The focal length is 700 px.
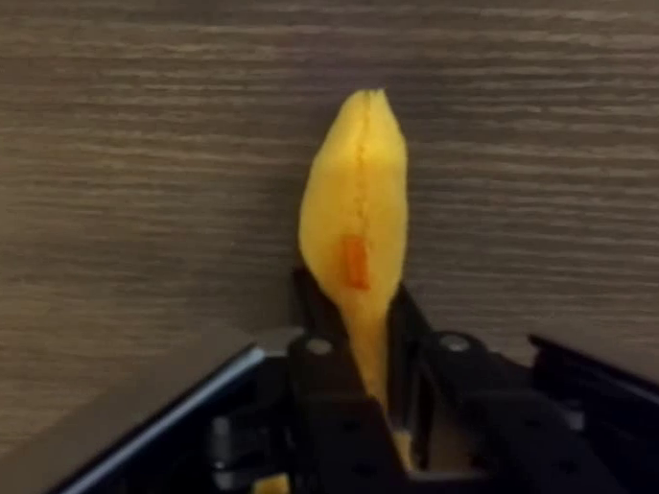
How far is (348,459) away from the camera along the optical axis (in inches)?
3.66

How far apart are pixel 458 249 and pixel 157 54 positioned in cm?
9.0

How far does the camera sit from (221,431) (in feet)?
0.356

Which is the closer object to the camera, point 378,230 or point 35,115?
point 378,230

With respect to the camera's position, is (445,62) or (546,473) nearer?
(546,473)

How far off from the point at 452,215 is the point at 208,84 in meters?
0.069

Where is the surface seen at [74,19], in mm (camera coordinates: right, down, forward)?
(-62, -55, 164)

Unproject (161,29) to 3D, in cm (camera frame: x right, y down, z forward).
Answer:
(-4.0, -5.3, 16.5)

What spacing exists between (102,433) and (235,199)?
3.50 inches

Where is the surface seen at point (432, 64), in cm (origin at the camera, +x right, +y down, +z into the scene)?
(2.4, -4.3, 17.1)

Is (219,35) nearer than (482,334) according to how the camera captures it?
Yes

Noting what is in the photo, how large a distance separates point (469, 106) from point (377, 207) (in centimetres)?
4.3

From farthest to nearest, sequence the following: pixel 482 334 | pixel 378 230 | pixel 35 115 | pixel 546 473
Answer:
pixel 482 334
pixel 35 115
pixel 378 230
pixel 546 473

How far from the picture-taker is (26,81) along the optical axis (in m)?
0.168

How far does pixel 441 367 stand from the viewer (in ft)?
0.409

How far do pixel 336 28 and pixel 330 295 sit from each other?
0.063 m

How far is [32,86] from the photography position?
6.62 inches

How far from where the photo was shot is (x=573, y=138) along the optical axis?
178mm

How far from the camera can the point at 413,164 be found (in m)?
0.178

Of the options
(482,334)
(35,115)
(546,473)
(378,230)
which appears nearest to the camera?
(546,473)

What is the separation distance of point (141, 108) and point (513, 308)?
0.108 metres

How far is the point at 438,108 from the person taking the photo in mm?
174

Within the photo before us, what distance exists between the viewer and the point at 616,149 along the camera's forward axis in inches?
7.05
